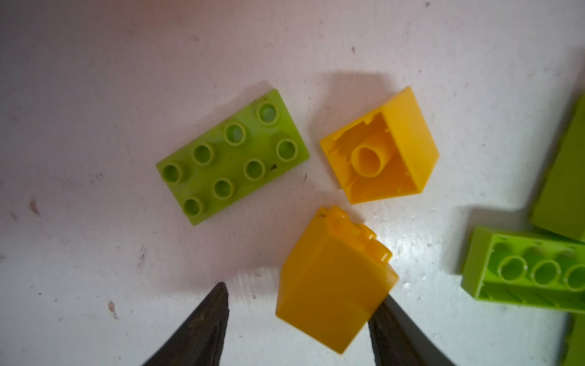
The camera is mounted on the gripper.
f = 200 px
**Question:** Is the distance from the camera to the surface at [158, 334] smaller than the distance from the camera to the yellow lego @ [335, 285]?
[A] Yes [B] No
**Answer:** B

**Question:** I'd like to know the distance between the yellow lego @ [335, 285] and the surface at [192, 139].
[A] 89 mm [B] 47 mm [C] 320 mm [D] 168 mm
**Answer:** A

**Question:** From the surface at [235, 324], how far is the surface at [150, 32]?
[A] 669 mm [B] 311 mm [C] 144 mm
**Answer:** C

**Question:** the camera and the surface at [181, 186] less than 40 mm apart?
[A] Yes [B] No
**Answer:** B

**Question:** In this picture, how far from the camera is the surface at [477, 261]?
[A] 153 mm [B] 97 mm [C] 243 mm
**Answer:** B

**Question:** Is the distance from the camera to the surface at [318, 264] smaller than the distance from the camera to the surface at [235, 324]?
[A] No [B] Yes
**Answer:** B

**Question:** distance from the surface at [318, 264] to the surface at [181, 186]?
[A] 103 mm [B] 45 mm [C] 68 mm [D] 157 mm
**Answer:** C

